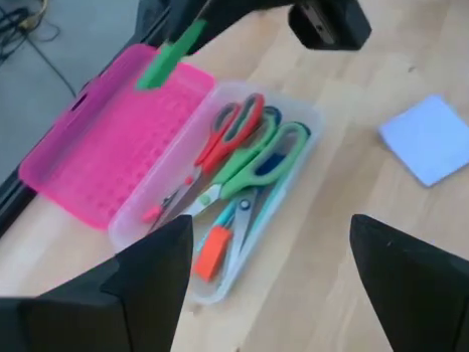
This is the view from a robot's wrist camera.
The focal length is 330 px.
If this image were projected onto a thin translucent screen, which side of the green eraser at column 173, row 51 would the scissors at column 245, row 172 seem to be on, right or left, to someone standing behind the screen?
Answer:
left
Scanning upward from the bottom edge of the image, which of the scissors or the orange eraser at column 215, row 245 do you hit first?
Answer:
the orange eraser
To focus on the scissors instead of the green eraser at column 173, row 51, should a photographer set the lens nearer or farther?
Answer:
farther
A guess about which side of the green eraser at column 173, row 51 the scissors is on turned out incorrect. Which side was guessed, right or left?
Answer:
left
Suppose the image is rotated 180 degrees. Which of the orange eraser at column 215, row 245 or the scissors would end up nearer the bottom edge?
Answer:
the scissors
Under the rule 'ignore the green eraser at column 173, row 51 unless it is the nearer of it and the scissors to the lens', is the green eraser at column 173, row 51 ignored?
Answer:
no
